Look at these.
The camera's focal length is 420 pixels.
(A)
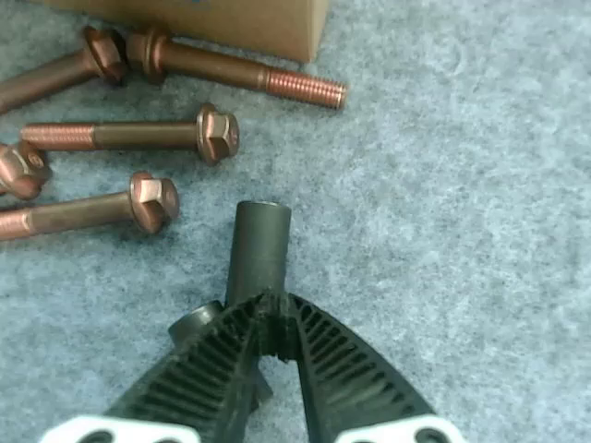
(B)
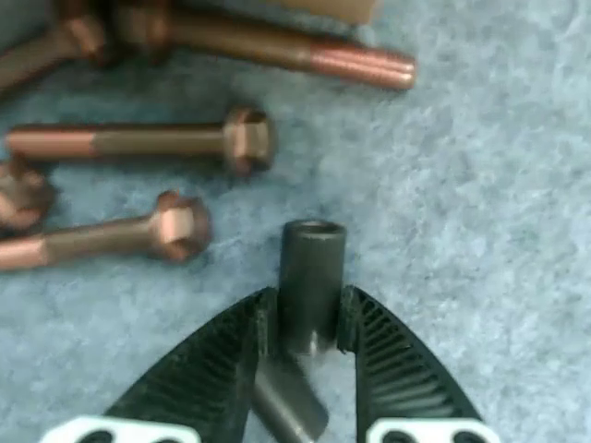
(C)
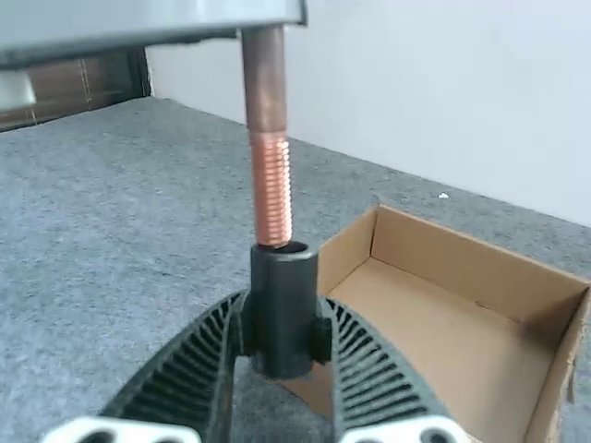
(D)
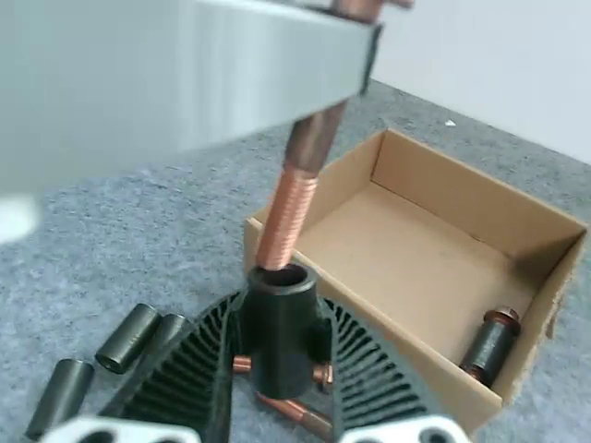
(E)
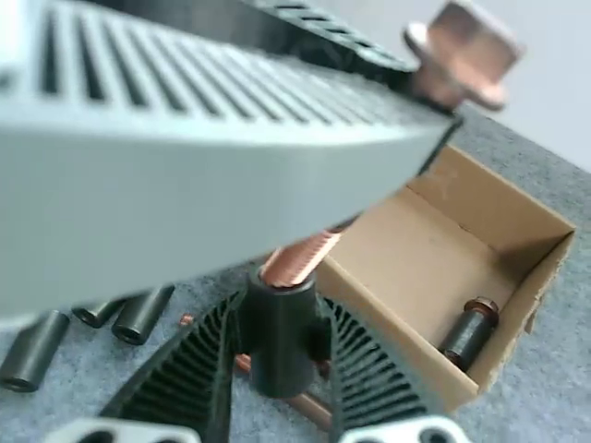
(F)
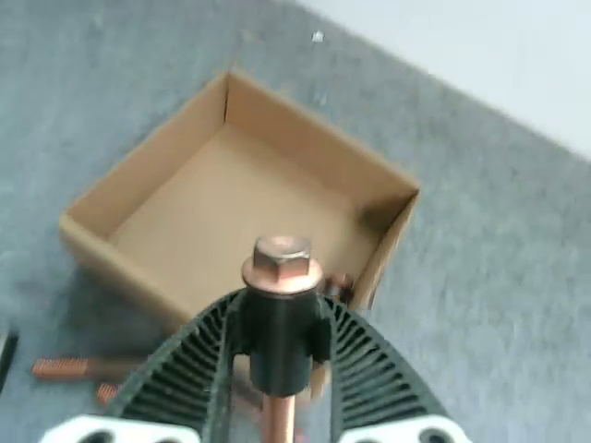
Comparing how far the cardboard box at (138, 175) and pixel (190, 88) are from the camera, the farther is pixel (190, 88).
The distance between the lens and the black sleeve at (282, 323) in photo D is 4.1 inches.
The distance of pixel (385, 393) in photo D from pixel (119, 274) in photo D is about 8.7 inches.
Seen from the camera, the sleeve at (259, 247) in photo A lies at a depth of 5.0 inches.
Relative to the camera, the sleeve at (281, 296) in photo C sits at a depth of 4.2 inches.
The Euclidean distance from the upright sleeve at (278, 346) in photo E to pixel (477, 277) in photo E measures 8.2 inches.
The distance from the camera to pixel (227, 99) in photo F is 11.7 inches.
